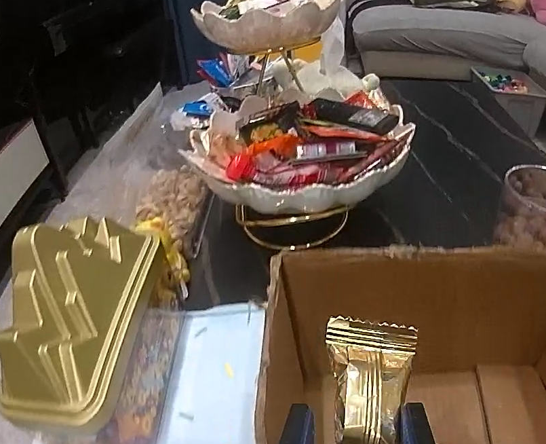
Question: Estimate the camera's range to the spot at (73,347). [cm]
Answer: It's roughly 27.4 cm from the lens.

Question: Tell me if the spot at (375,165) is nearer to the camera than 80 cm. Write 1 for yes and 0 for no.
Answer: 1

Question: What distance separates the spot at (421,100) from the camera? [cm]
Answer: Roughly 85.5 cm.

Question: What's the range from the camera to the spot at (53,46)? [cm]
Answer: It's about 131.6 cm away.

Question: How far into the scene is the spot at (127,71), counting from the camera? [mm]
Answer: About 1836 mm.

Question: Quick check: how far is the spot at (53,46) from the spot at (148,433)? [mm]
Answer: About 1502 mm apart.

